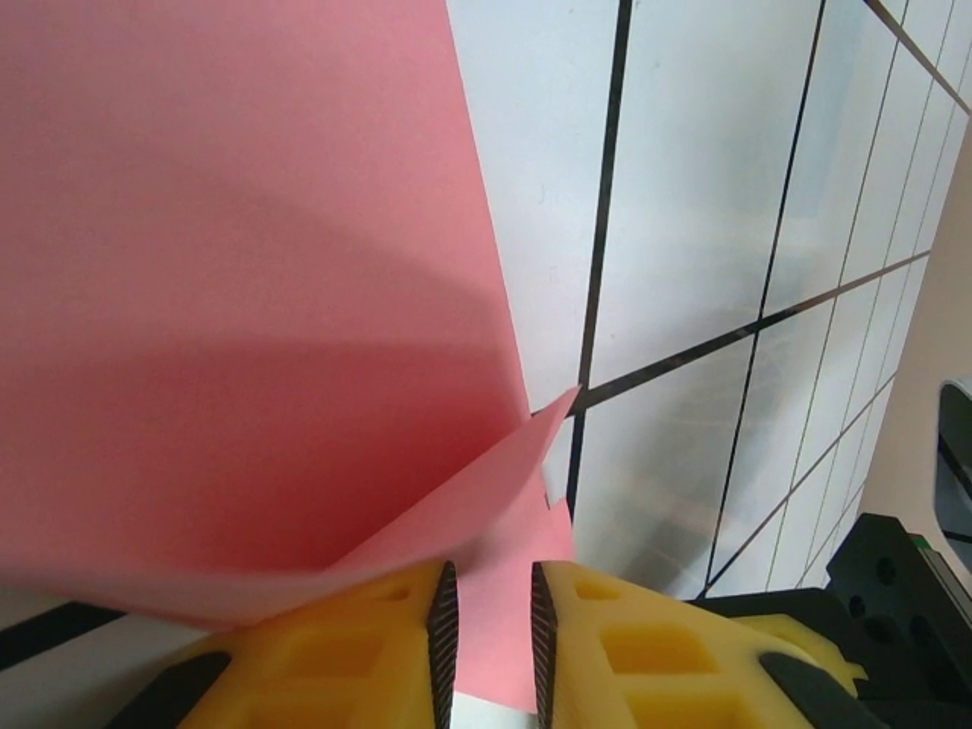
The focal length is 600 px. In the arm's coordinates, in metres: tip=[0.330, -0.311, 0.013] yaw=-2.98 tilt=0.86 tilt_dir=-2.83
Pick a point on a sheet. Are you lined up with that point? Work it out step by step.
Sheet: at (230, 304)
Going straight down, the gripper lands at: (464, 570)
Offset right in the image ~ -0.031 m
Offset up in the image ~ 0.050 m
Image right, in the arm's axes = (cos(yaw), sin(yaw)) = (cos(-2.98), sin(-2.98)) = (-0.987, -0.161)
Image up, in the arm's axes = (-sin(yaw), cos(yaw)) = (0.161, -0.987)
Move = offset right * image right + offset up * image up = -0.031 * (-0.987, -0.161) + 0.050 * (0.161, -0.987) = (0.039, -0.044) m
Target = tip + move = (0.330, -0.311) + (0.039, -0.044) = (0.369, -0.355) m
Distance to move = sqrt(0.039**2 + (-0.044)**2) = 0.059 m
Lined up (within 0.02 m)? 0.059 >= 0.02, so no
